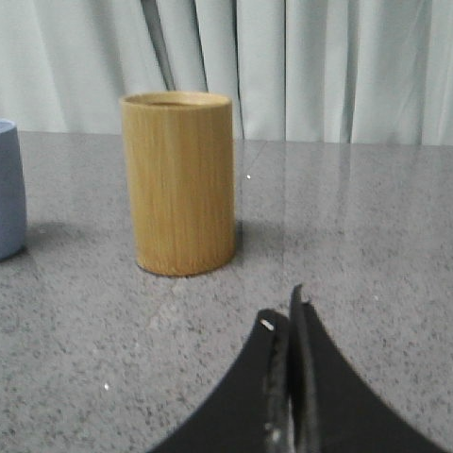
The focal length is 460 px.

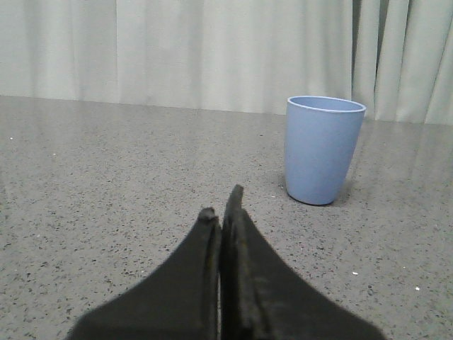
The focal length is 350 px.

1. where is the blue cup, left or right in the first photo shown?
Left.
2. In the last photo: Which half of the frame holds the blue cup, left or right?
Right.
